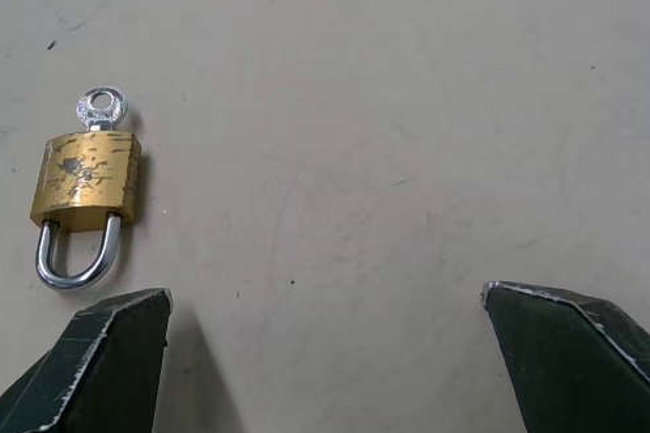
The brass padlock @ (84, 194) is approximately 2.4 centimeters in width.
